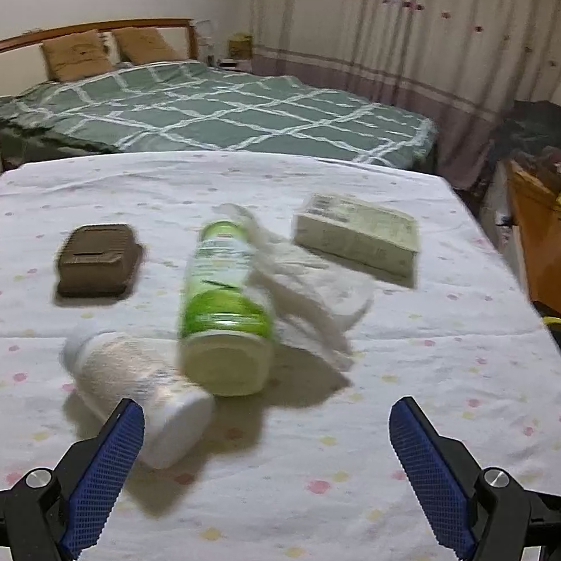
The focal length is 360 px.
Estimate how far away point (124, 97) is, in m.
1.490
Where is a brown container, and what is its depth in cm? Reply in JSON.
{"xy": [99, 265], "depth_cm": 24.4}
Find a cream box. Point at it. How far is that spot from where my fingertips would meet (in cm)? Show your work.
Where the fingertips would meet: pixel (261, 405), depth ≈ 13.1 cm
Cream box: pixel (355, 236), depth ≈ 30.7 cm
Ahead = object depth - fingertip depth = 30.7 - 13.1 = 17.6 cm
Right of the fingertips ≈ 8.3 cm
Down from the fingertips ≈ -10.2 cm
Distance = √(ahead² + right² + down²) = √(17.6² + 8.3² + (-10.2)²) = 22.0 cm
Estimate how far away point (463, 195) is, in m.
2.482
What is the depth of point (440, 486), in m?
0.074
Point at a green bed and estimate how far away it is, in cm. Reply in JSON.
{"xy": [206, 107], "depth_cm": 138.1}
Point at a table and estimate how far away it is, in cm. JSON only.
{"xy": [265, 540], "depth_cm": 15.1}
